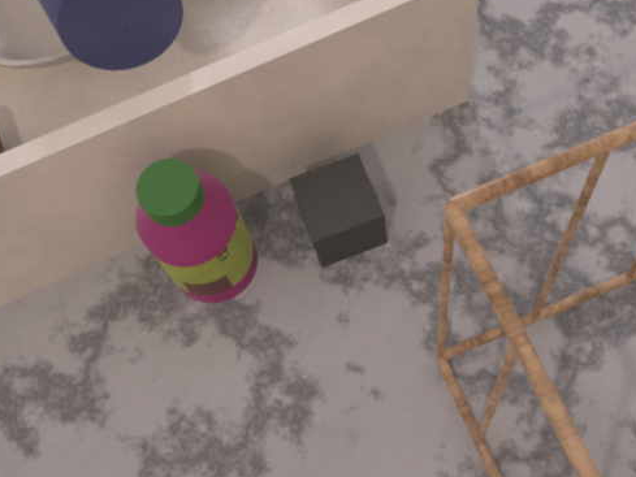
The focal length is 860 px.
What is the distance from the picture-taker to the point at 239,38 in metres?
0.550

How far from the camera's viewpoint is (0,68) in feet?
1.845

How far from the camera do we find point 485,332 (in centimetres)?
45.8

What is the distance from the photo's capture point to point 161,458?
458 mm

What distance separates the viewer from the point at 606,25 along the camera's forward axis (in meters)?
0.527

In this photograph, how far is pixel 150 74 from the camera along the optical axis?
54.7cm

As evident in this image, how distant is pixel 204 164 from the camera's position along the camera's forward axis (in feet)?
1.503

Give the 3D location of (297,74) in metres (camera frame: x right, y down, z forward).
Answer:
(-0.010, -0.081, 0.421)

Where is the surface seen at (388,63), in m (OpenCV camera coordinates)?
(0.037, -0.092, 0.445)

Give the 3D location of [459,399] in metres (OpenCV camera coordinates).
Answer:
(0.074, 0.084, 0.445)

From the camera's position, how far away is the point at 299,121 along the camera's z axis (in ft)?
1.508

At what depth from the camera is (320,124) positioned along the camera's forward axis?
0.471 metres
